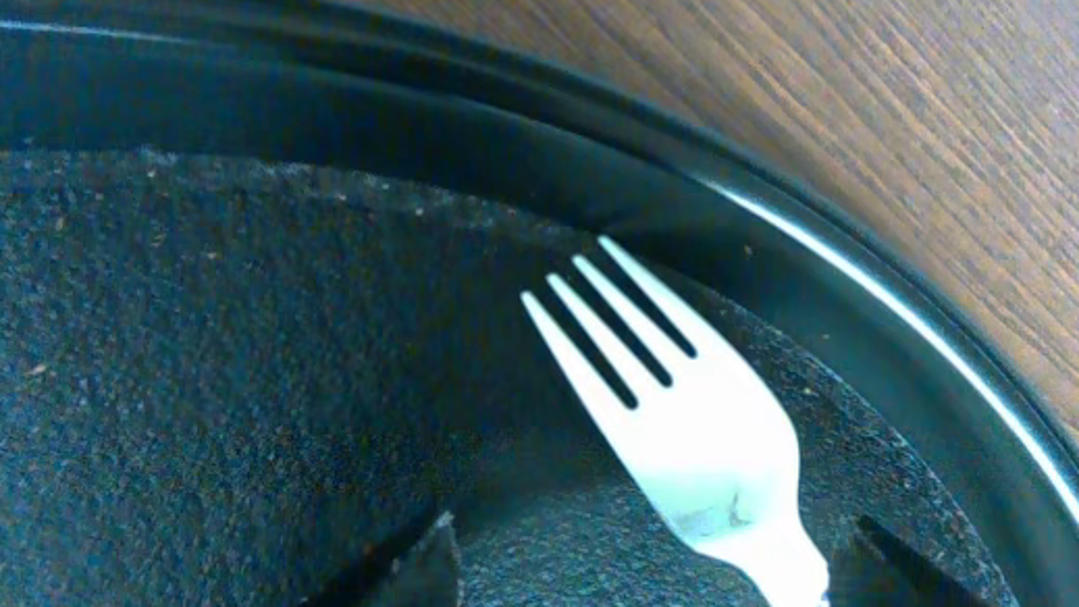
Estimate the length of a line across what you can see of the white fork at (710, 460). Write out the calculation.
Physical size ≈ 2.8 cm
Opposite edges: (651, 503), (783, 409)
Apparent size = √((783 − 651)² + (503 − 409)²) = 162 px
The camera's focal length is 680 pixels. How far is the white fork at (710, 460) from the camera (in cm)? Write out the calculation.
Depth = focal length × physical size / apparent size = 680 × 2.8 / 162 = 11.8 cm
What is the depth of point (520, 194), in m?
0.10
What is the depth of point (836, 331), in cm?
11.7
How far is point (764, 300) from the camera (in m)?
0.12
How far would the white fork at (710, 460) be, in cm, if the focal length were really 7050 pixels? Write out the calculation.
Depth = focal length × physical size / apparent size = 7050 × 2.8 / 162 = 121.9 cm
